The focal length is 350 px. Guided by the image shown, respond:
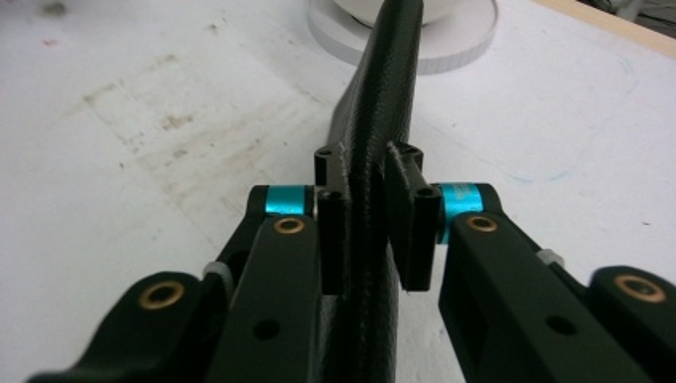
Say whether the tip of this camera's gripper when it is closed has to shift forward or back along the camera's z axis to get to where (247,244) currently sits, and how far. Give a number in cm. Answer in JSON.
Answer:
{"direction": "back", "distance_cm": 3.3}

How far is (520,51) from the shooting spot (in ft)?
0.94

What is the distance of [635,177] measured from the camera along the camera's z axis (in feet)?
0.71

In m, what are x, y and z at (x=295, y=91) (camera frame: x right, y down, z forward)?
(-0.032, -0.074, 0.260)

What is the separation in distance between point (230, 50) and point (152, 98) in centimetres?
7.6

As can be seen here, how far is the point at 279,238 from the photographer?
2.82 inches

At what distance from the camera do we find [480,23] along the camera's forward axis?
0.29 m

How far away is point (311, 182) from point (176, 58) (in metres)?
0.17

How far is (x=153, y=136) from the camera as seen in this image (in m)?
0.24

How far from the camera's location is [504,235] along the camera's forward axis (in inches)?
2.84

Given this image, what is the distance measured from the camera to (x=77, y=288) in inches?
7.03

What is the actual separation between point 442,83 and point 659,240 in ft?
0.54

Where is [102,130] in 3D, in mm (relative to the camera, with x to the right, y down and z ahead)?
(-164, -42, 240)

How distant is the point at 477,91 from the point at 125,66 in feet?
0.92

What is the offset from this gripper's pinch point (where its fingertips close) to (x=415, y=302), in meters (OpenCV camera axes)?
(0.030, 0.049, 0.062)

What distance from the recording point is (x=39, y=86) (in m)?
0.27

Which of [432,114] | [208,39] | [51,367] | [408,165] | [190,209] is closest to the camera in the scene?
[408,165]

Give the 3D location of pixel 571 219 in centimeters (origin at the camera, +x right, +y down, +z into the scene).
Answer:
(13.6, 1.7, 20.1)

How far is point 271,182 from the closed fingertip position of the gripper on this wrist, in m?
0.11

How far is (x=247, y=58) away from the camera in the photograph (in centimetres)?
28.3

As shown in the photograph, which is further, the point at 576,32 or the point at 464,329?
the point at 576,32

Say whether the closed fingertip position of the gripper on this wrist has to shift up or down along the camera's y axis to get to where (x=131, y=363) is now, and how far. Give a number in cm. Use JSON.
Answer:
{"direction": "down", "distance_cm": 1.7}

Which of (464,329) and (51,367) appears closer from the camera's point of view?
(464,329)

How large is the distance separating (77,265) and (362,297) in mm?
173

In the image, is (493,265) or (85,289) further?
(85,289)

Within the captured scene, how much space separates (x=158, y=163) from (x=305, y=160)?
9.5cm

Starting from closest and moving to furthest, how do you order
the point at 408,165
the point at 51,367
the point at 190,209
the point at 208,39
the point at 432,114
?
the point at 408,165 → the point at 51,367 → the point at 190,209 → the point at 432,114 → the point at 208,39
